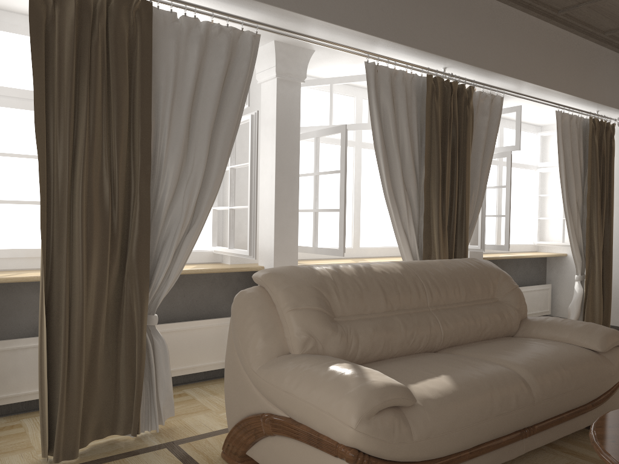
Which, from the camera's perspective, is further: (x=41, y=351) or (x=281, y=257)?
(x=281, y=257)

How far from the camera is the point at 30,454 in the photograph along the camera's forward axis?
8.27 feet

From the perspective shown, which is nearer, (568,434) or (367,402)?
(367,402)

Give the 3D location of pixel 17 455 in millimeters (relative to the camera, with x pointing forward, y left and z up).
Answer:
(2503, 1365, -1046)

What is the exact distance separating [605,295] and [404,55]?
11.5ft

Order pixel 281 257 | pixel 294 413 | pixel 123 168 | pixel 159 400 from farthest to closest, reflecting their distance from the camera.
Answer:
pixel 281 257
pixel 159 400
pixel 123 168
pixel 294 413

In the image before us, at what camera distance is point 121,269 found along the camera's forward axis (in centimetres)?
270

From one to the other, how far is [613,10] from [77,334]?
4673 millimetres

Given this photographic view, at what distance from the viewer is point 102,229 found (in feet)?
8.36

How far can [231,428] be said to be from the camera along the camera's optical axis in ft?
8.17

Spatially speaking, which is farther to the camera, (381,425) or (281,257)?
(281,257)

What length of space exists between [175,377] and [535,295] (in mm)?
4211

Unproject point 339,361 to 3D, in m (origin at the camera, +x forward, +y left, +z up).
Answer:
(2.13, -0.12, -0.52)

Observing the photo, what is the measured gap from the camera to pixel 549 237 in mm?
6319

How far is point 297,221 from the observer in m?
3.74

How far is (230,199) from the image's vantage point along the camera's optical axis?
11.7 feet

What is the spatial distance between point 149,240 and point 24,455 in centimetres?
115

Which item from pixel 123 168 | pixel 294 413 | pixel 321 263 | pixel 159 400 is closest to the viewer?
pixel 294 413

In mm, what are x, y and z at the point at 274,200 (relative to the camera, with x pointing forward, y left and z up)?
(3623, 235, 214)

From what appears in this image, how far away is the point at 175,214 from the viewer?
9.43 feet

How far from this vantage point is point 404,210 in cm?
385

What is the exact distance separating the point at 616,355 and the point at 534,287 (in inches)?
127

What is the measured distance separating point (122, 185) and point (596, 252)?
4.61m
